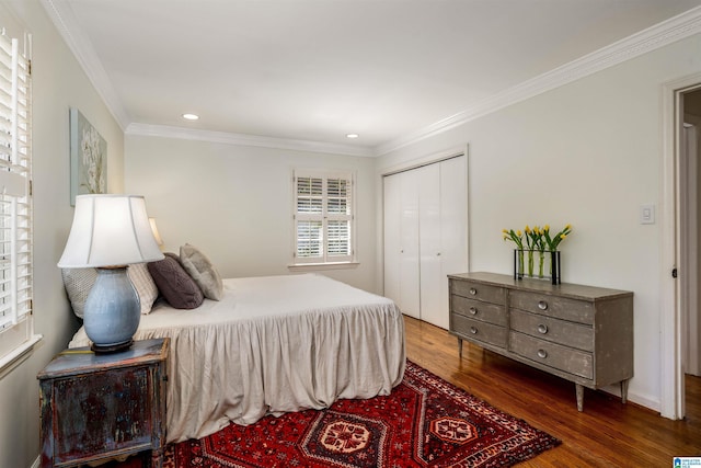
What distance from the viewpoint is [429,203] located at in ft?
14.4

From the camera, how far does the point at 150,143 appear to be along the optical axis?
165 inches

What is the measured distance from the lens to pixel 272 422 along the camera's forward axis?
2178 mm

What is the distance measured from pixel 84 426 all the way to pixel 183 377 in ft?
1.99

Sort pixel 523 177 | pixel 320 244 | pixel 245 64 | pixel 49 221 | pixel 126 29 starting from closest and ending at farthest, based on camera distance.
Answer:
pixel 49 221, pixel 126 29, pixel 245 64, pixel 523 177, pixel 320 244

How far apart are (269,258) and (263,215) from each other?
57cm

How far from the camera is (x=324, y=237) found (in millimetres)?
5070

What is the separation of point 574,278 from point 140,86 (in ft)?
12.7

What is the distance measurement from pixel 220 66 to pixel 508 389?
3202mm

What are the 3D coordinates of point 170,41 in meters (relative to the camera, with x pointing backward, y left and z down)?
(-2.32, 1.17, -1.25)

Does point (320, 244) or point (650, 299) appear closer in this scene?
point (650, 299)

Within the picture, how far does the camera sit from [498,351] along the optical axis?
282 cm

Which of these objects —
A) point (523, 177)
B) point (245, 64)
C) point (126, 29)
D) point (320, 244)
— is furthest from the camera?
point (320, 244)

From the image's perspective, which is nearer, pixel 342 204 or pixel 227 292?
pixel 227 292

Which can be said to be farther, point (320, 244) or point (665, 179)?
point (320, 244)

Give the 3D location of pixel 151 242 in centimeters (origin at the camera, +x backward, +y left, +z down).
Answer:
(-170, 95, 4)

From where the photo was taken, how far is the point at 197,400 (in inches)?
82.1

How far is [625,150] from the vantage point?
2.43 meters

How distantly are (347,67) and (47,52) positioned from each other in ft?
5.89

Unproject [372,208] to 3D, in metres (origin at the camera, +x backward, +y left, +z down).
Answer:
(-5.42, -0.34, -0.38)

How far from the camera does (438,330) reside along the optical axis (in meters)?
4.18

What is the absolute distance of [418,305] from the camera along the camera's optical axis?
4652 millimetres

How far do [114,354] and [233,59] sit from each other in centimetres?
205
